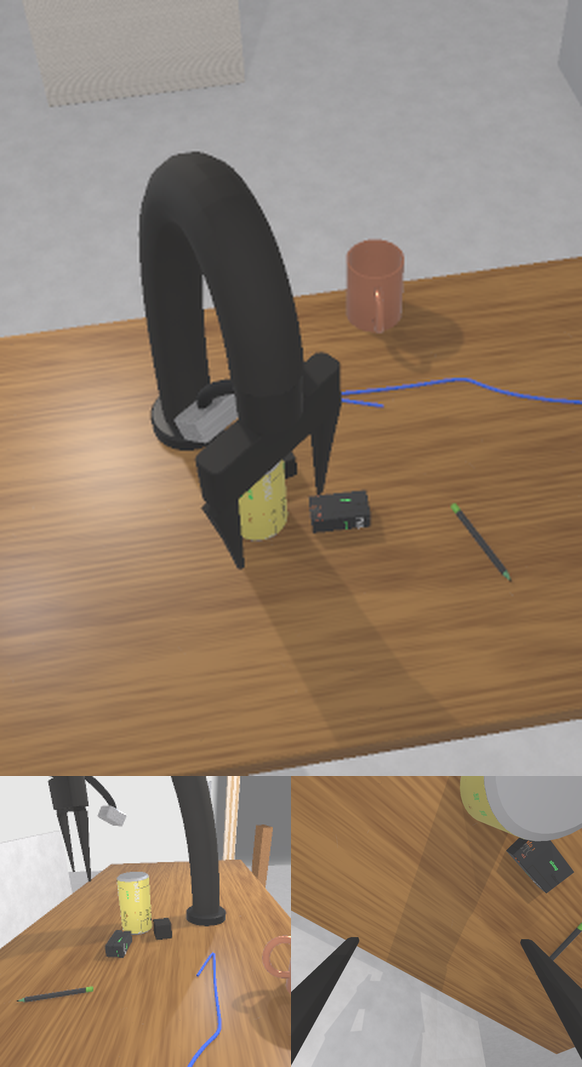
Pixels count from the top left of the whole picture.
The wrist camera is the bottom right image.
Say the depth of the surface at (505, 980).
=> 12.8 in.
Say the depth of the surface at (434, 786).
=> 7.1 in.
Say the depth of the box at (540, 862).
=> 7.6 in.
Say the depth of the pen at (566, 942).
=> 10.7 in.
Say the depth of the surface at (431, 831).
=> 7.9 in.
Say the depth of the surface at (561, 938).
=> 10.8 in.
